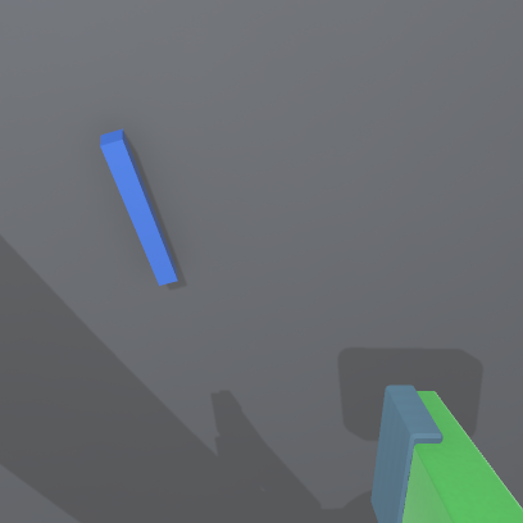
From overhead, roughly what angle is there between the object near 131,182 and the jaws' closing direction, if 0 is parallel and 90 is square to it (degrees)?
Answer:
76
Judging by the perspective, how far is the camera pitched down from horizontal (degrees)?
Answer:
49
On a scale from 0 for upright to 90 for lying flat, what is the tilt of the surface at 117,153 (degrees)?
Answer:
90
